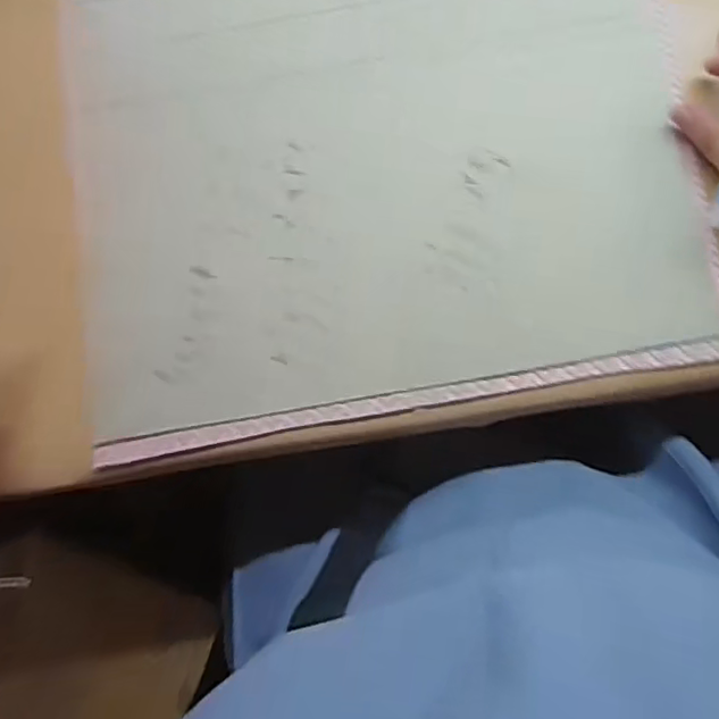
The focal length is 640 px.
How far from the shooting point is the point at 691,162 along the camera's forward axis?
34.8cm

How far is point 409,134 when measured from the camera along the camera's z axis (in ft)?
1.255

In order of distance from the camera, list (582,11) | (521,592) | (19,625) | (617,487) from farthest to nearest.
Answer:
1. (19,625)
2. (617,487)
3. (582,11)
4. (521,592)

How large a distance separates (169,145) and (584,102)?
264 mm

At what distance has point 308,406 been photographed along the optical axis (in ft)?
1.288

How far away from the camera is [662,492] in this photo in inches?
15.49

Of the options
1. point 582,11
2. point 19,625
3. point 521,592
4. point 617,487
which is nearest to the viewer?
point 521,592

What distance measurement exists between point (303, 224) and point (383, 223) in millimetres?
49

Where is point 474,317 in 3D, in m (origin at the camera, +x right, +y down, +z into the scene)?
(0.073, -0.028, 0.394)

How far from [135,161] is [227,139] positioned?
0.059m

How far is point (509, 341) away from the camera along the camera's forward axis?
0.395 m

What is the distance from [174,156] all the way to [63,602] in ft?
1.507

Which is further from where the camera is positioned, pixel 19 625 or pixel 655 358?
pixel 19 625

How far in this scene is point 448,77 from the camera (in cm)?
37.3

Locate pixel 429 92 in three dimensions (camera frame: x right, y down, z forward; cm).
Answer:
(4.4, -16.8, 37.6)

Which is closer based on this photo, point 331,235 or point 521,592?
point 521,592

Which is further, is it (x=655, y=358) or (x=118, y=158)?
(x=118, y=158)

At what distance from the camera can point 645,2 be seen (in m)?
0.347

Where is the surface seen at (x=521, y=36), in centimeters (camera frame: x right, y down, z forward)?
(10.0, -20.1, 35.9)

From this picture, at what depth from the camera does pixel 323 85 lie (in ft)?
1.285

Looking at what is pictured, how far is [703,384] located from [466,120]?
211 millimetres

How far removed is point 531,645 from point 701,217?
0.264m

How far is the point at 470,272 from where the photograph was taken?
39.1 cm
